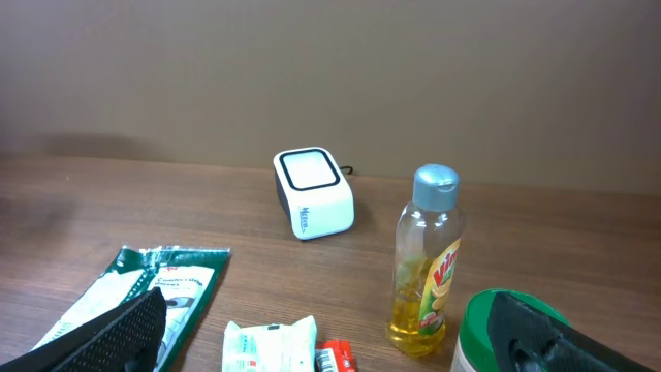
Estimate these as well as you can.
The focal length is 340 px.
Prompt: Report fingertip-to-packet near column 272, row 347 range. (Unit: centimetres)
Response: 20.5

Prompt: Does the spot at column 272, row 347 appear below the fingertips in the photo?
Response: yes

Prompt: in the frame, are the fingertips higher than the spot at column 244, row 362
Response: yes

